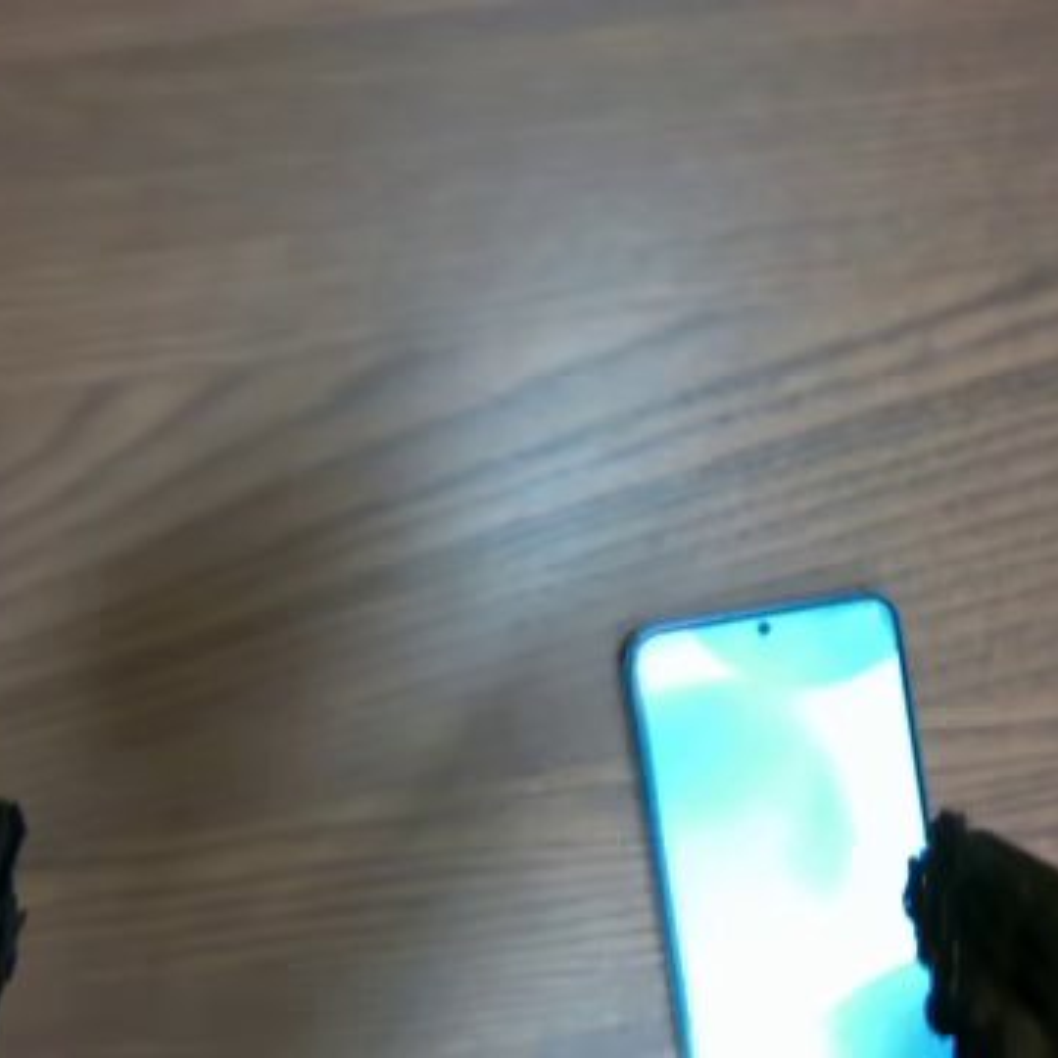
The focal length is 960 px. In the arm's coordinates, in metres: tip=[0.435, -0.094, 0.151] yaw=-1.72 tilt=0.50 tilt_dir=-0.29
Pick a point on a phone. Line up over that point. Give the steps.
Phone: pixel (765, 689)
Where the gripper would land: (424, 682)
Gap right in the image: about 0.091 m
Gap up in the image: about 0.001 m
Image right, in the arm's axes = (cos(yaw), sin(yaw)) = (cos(-1.72), sin(-1.72)) = (-0.149, -0.989)
Image up, in the arm's axes = (-sin(yaw), cos(yaw)) = (0.989, -0.149)
Move = gap right * image right + gap up * image up = 0.091 * (-0.149, -0.989) + 0.001 * (0.989, -0.149) = (-0.013, -0.090) m
New position = tip + move = (0.435, -0.094) + (-0.013, -0.090) = (0.422, -0.184) m
Distance to move = sqrt((-0.013)^2 + (-0.090)^2) = 0.091 m
Lined up before the move (within 0.02 m)? 0.091 >= 0.02, so no
